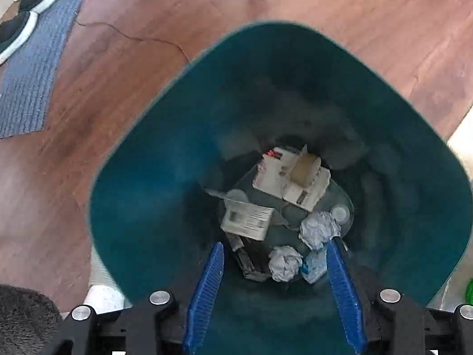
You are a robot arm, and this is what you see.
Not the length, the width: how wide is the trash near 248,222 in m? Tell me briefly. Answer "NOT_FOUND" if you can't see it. It's about 0.047 m across.
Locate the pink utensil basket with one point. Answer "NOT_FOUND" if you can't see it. NOT_FOUND
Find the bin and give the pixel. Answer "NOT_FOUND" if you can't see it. 140,197
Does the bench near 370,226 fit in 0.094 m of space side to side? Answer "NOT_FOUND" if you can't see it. NOT_FOUND
